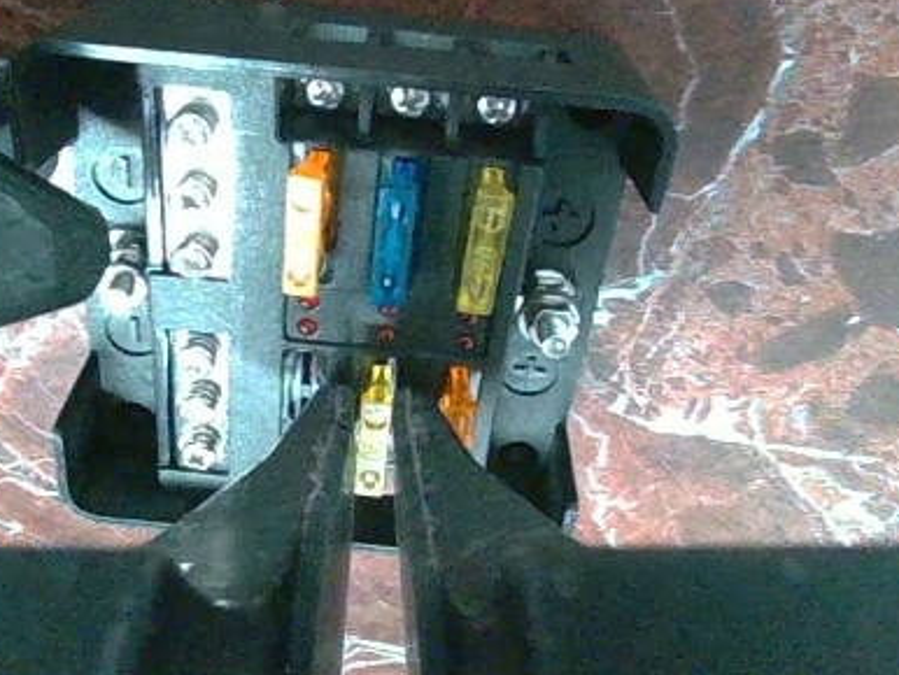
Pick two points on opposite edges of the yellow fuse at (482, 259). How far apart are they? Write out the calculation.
Physical size ≈ 2.1 cm
Edges: (472, 313), (500, 169)
Size in the image = √((500 − 472)² + (313 − 169)²) = 147 px
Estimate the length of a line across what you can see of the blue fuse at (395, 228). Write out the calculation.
Physical size ≈ 2.2 cm
Edges: (387, 304), (403, 159)
Size in the image = √((403 − 387)² + (304 − 159)²) = 146 px
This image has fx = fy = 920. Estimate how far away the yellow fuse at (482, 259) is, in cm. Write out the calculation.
Distance from the camera = focal length × physical size ÷ size in the image = 920 × 2.1 ÷ 147 = 13.1 cm
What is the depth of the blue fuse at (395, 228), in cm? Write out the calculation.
Distance from the camera = focal length × physical size ÷ size in the image = 920 × 2.2 ÷ 146 = 13.9 cm
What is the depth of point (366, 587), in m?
0.209
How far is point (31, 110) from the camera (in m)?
0.121
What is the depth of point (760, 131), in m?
0.148
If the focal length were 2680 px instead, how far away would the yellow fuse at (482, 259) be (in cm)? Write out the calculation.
Distance from the camera = focal length × physical size ÷ size in the image = 2680 × 2.1 ÷ 147 = 38.3 cm
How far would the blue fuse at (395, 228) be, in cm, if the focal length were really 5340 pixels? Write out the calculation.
Distance from the camera = focal length × physical size ÷ size in the image = 5340 × 2.2 ÷ 146 = 80.5 cm
